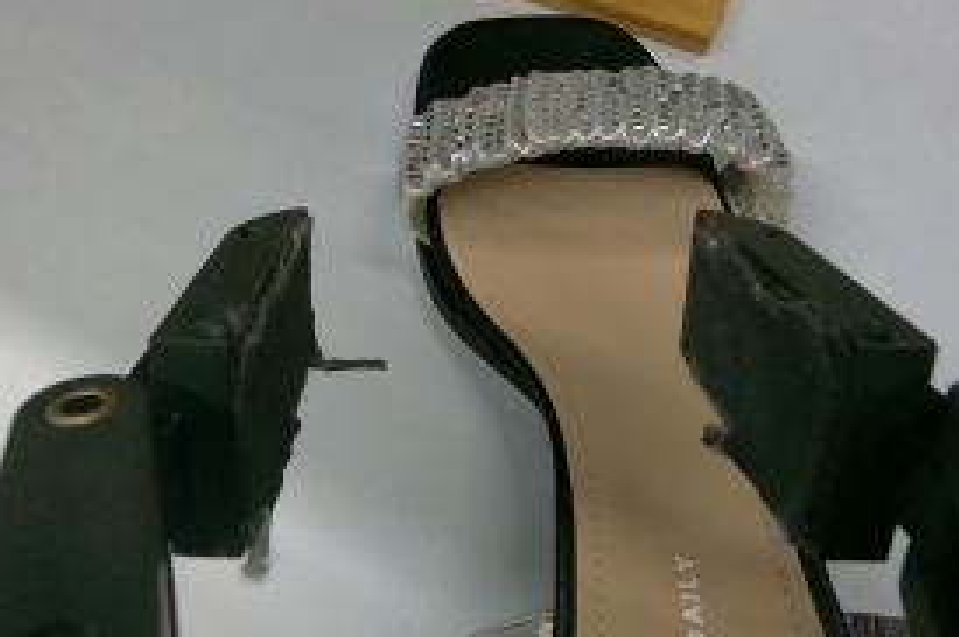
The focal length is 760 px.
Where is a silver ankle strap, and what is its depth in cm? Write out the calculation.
Location: (533, 117)
Opposite edges: (405, 160), (783, 141)
Apparent size = √((783 − 405)² + (160 − 141)²) = 378 px
Physical size ≈ 9.3 cm
Depth = focal length × physical size / apparent size = 760 × 9.3 / 378 = 18.7 cm
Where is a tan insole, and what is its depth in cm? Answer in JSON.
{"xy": [565, 236], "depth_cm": 20.5}
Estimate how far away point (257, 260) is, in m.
0.09
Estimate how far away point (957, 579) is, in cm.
6.4
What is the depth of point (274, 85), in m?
0.26
